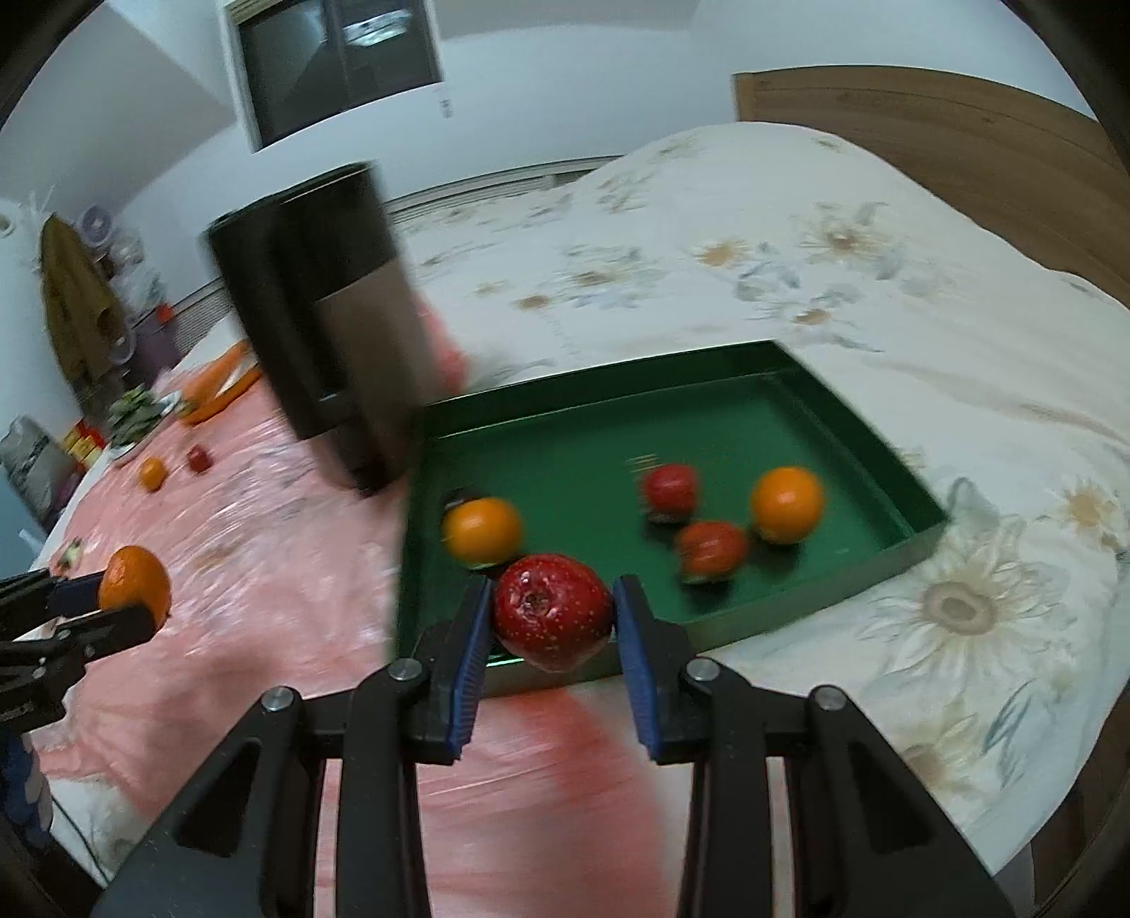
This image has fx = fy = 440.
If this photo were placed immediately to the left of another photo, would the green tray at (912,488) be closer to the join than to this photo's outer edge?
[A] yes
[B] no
[A]
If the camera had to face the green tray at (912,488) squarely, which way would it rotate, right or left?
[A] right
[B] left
[A]
